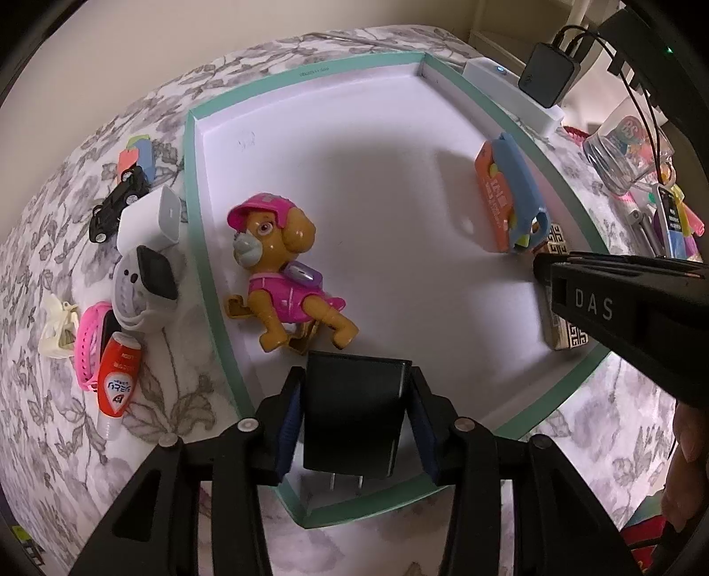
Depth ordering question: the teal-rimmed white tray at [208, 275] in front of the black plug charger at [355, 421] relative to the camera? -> No.
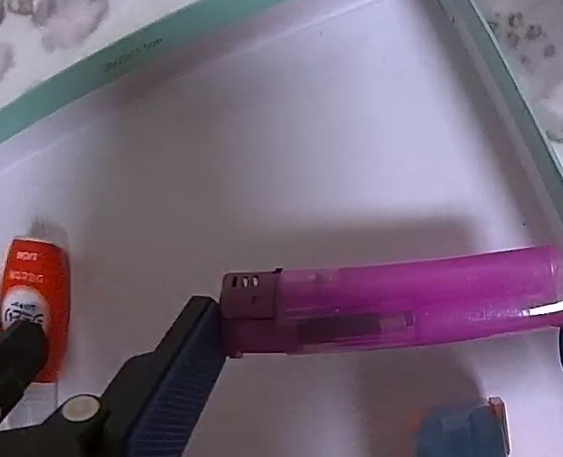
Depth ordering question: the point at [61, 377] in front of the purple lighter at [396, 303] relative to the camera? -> No.
